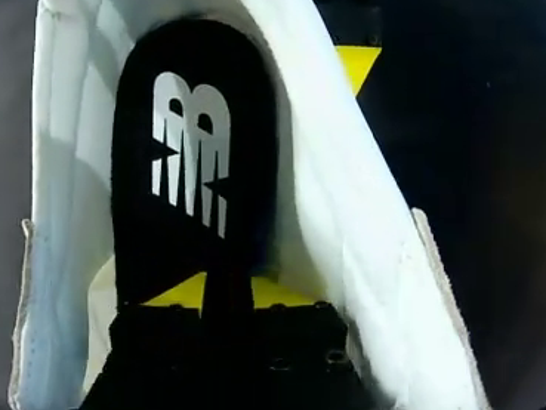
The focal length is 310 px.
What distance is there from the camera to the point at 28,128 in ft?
0.477

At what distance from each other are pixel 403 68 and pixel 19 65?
0.784ft

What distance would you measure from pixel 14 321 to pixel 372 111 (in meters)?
0.259

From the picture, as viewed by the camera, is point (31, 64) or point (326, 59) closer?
point (326, 59)

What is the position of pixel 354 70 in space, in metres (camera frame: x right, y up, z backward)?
(0.026, 0.039, -0.086)

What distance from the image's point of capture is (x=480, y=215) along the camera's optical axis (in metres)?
0.140

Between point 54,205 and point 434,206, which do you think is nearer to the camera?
point 54,205

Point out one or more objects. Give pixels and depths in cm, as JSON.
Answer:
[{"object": "insole", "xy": [194, 148], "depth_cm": 10.4}]

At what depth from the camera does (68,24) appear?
0.179ft

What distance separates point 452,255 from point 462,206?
0.082ft

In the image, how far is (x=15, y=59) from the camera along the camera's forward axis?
14.4 cm

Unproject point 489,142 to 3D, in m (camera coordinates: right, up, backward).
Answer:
(0.119, 0.027, -0.138)

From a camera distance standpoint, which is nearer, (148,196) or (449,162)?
(148,196)

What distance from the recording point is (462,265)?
14.2cm

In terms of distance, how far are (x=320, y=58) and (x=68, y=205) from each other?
0.074 metres

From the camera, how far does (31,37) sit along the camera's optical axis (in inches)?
5.63

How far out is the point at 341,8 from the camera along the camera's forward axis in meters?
0.079

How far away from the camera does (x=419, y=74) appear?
138 millimetres
